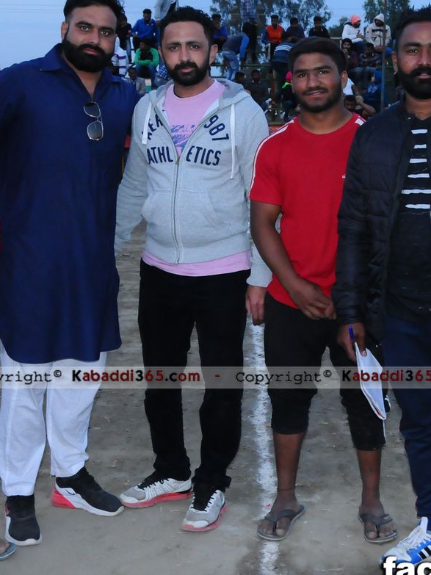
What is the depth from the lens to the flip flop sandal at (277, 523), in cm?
322.1
